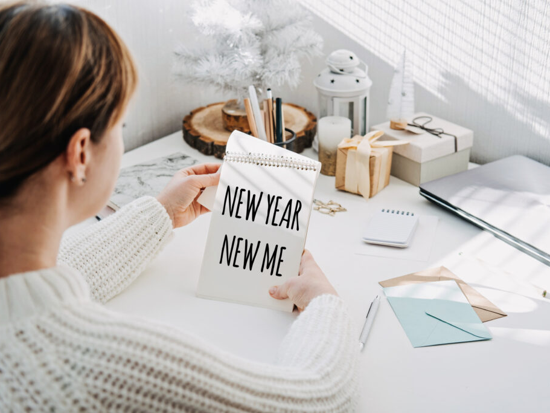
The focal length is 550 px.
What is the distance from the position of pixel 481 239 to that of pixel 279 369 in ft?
1.83

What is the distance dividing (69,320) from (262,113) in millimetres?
768

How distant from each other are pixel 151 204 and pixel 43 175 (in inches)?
15.5

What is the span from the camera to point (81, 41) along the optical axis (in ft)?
1.82

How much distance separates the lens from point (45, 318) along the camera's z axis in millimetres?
554

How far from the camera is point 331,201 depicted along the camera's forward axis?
3.87 feet

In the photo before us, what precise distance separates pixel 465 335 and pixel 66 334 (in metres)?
0.55

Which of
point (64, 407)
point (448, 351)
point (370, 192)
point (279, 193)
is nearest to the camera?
point (64, 407)

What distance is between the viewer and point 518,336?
0.80 meters

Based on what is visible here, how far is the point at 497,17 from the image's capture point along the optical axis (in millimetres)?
1230

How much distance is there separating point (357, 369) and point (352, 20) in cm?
104

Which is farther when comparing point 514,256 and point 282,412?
point 514,256

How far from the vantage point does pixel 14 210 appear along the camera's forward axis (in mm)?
572

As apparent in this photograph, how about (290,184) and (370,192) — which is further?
(370,192)

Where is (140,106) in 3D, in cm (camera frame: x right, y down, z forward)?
(-36, -27, 147)

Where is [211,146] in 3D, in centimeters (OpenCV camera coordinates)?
(-16, -15, 136)

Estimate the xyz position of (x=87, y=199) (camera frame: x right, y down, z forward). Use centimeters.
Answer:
(-22, -1, 64)

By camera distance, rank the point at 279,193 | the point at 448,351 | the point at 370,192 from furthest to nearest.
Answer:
the point at 370,192, the point at 279,193, the point at 448,351

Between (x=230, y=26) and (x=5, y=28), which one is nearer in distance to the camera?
(x=5, y=28)

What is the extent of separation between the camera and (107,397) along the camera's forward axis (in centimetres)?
53

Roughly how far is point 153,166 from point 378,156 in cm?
52

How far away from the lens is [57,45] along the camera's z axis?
0.54m

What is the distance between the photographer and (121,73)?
1.95ft
